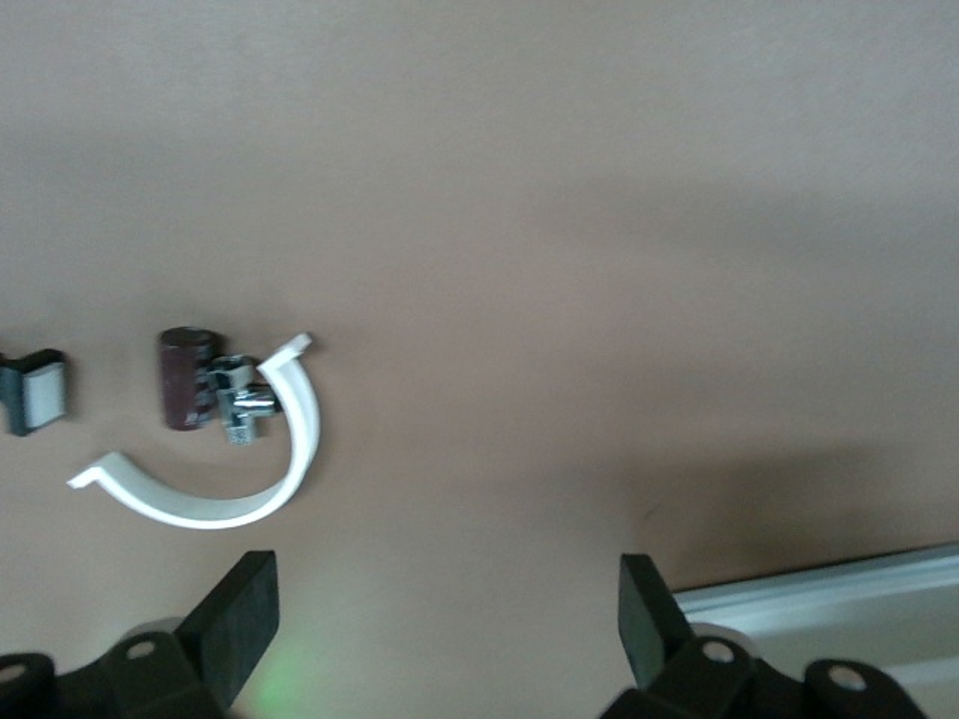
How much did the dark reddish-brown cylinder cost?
The photo can't tell me what the cylinder cost.

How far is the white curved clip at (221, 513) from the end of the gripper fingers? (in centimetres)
30.5

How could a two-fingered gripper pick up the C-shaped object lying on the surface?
Close the fingers gently across the thin curved band and lift it straight up.

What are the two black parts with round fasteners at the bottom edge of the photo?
The gripper's fingers

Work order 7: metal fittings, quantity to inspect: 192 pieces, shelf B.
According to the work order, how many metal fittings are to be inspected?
192 pieces

